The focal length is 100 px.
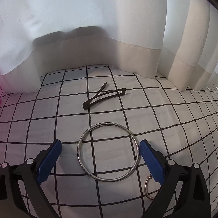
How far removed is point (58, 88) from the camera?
163mm

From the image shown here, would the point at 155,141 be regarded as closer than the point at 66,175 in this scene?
No

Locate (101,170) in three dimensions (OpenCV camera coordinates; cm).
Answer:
(-0.7, 6.7, 9.7)

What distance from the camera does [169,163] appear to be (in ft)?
0.213

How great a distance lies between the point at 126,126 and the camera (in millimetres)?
130

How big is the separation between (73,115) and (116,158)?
0.079 meters

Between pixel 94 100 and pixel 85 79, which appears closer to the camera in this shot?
pixel 94 100

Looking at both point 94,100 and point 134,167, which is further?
point 94,100

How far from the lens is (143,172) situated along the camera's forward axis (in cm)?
9.7

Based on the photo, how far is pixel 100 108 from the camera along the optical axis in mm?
143

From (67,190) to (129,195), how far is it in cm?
6.8

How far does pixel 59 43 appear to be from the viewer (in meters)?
0.154

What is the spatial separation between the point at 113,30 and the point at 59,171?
8.53 inches

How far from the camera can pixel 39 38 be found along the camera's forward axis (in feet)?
0.423

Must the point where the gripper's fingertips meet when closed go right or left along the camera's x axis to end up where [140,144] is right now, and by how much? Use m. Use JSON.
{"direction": "right", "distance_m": 0.048}

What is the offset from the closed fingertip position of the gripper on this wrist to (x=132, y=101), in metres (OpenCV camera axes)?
(0.047, -0.050, 0.025)

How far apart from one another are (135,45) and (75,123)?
14.7cm

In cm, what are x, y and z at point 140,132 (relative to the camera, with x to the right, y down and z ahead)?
(4.1, 3.0, 12.6)

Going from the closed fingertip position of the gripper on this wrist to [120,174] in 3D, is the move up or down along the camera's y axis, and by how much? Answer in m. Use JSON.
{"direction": "down", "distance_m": 0.031}

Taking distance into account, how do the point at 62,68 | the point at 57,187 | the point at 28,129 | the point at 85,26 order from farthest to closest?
the point at 62,68, the point at 85,26, the point at 28,129, the point at 57,187

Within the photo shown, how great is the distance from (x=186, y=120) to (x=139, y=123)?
9.6 centimetres

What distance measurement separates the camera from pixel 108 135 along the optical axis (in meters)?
0.122

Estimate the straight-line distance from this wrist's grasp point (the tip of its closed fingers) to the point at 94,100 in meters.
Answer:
0.057

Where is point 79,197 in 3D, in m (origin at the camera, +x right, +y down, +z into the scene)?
(-0.029, 0.094, 0.076)

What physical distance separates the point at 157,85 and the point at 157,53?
6.3cm

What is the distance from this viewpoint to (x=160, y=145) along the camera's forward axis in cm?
11.6

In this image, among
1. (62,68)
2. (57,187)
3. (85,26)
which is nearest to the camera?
(57,187)
